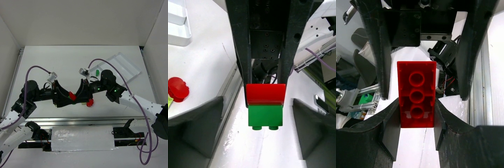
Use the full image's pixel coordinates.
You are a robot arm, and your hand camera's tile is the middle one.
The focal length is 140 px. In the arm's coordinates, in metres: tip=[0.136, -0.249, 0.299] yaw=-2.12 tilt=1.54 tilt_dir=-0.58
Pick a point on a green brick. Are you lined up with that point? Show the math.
Green brick: pixel (265, 116)
Spot straight below the gripper: (187, 147)
Gap right in the picture ≈ -0.004 m
Gap up in the picture ≈ -0.027 m (as if seen from straight overhead; perspective puts the point's pixel above the landing spot)
Picture right, in the arm's axes = (cos(yaw), sin(yaw)) = (cos(-2.12), sin(-2.12)) = (-0.522, -0.853)
Picture up, in the arm's axes = (-sin(yaw), cos(yaw)) = (0.853, -0.522)
Move = gap right * picture right + gap up * picture up = -0.004 * (-0.522, -0.853) + (-0.027) * (0.853, -0.522) = (-0.021, 0.018) m
New position = tip + move = (0.136, -0.249) + (-0.021, 0.018) = (0.115, -0.231) m
Length of the move = sqrt((-0.021)^2 + 0.018^2) = 0.028 m
Lined up (within 0.02 m)? 0.028 >= 0.02, so no
